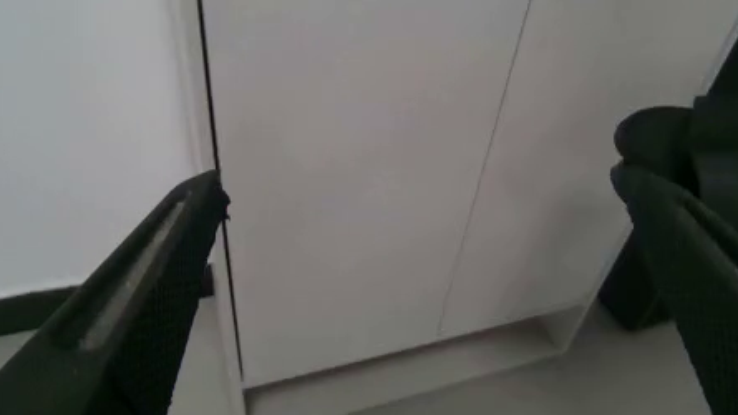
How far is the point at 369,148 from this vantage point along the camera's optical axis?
0.407 meters

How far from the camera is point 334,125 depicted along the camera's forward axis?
380 millimetres

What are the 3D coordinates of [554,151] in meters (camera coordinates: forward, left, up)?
(0.483, -0.168, 0.050)

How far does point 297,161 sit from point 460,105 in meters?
0.132

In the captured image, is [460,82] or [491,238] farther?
[491,238]

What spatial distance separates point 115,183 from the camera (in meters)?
0.617

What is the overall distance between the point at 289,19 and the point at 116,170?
1.242 feet

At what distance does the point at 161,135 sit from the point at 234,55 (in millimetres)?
320

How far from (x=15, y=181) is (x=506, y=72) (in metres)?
0.509

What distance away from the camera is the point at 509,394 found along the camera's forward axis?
0.734 m

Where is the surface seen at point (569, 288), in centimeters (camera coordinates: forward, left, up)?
(67.7, -25.4, -10.2)

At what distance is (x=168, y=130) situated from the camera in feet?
1.968

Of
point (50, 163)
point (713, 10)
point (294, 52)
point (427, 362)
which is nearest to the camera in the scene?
point (294, 52)

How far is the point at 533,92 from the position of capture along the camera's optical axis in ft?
1.407

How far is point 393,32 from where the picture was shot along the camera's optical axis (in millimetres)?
351

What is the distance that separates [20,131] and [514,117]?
18.86 inches

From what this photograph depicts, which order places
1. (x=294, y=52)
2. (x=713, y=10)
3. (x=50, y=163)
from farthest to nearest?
(x=50, y=163), (x=713, y=10), (x=294, y=52)

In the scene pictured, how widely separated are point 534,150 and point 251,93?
0.259 meters

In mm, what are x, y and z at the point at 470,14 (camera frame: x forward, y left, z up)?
(364, -69, 131)

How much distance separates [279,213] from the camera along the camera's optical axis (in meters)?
0.414

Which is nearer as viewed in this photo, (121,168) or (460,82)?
(460,82)

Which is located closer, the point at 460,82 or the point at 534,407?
the point at 460,82

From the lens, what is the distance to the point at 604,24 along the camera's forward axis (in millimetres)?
409
